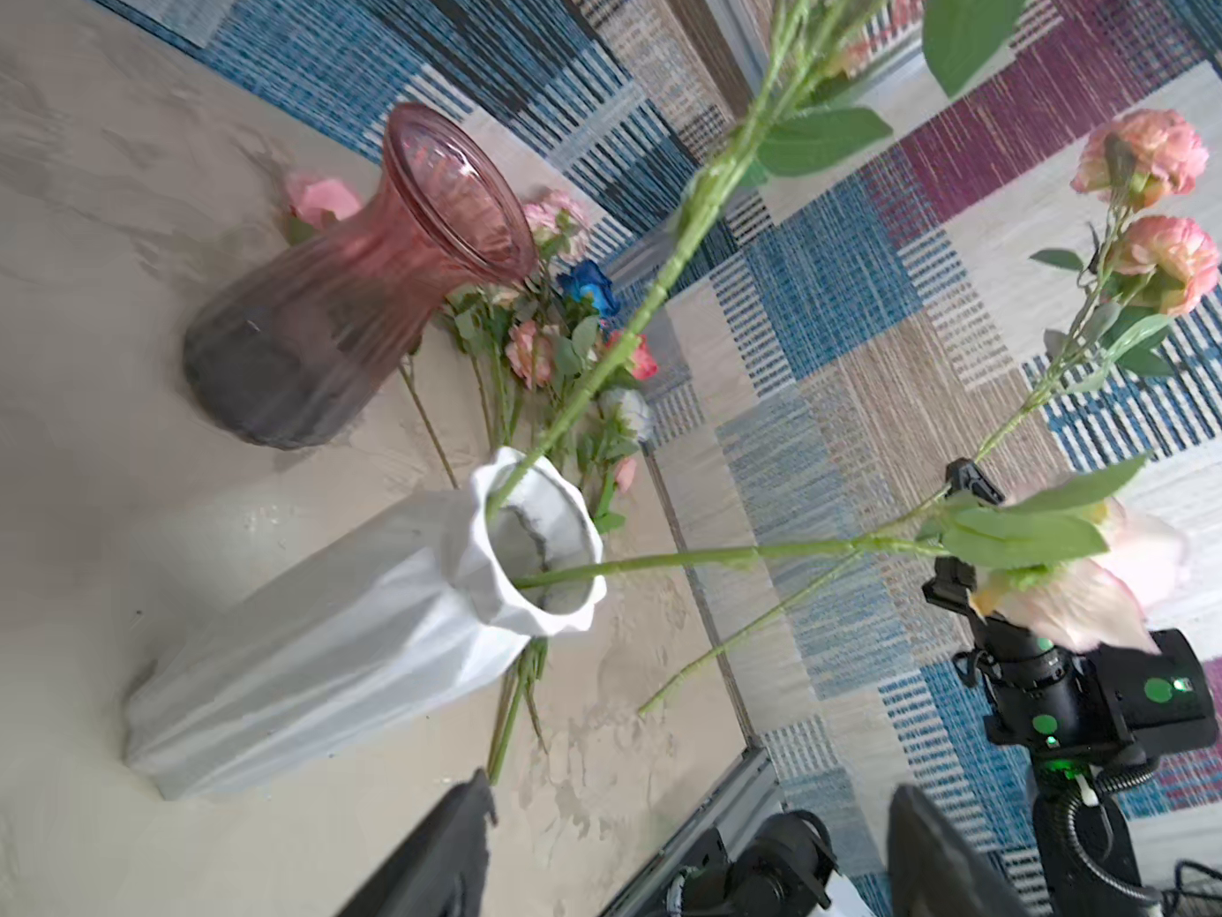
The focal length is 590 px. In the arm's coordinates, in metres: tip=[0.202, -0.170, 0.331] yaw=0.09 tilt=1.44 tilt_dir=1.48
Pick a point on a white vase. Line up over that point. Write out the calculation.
White vase: pixel (396, 623)
Going straight down, the gripper lands: below the picture
Offset right in the picture ≈ 0.000 m
Offset up in the picture ≈ 0.095 m
Picture right, in the arm's axes = (cos(yaw), sin(yaw)) = (cos(0.09), sin(0.09)) = (0.996, 0.090)
Picture up, in the arm's axes = (-sin(yaw), cos(yaw)) = (-0.090, 0.996)
Move = offset right × picture right + offset up × picture up = 0.000 × (0.996, 0.090) + 0.095 × (-0.090, 0.996) = (-0.009, 0.095) m
Target = tip + move = (0.202, -0.170) + (-0.009, 0.095) = (0.193, -0.075) m
Distance to move = √((-0.009)² + 0.095²) = 0.095 m
Lined up already (within 0.02 m)? 0.095 ≥ 0.02, so no
